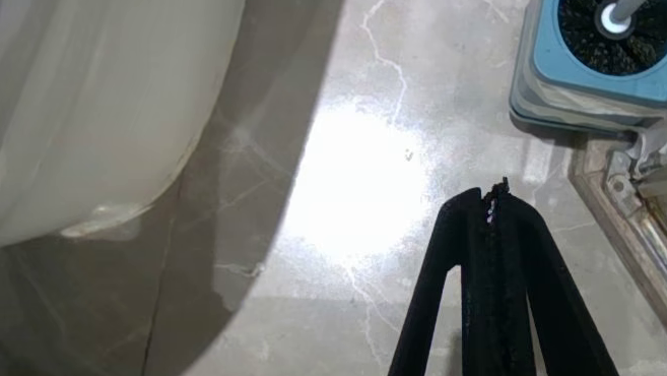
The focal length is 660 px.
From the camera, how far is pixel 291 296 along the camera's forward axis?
0.580 metres

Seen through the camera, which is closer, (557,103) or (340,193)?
(557,103)

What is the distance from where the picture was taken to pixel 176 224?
0.599m

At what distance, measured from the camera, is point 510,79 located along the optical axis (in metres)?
0.578

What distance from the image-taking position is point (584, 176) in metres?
0.525

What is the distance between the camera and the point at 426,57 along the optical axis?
590mm

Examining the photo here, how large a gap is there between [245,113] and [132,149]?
0.141 m

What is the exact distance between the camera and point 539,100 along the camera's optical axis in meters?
0.457

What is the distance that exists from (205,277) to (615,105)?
36.5 cm

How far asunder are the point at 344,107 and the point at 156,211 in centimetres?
18.7

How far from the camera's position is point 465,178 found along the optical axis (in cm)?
57.0

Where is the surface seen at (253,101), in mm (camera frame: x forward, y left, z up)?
(602, 67, 74)

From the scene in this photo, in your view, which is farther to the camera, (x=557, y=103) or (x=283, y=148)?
(x=283, y=148)

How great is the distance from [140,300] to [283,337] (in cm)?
12.9

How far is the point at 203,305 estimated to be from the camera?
1.934 ft

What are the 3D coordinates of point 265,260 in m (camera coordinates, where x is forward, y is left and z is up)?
(0.585, 0.057, -0.064)

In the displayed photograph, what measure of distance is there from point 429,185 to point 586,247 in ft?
0.481

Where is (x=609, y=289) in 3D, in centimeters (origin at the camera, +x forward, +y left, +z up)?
(54.4, -24.0, -8.7)

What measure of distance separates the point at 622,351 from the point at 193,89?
417mm

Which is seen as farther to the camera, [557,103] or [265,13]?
[265,13]

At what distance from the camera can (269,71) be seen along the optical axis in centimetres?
60.4
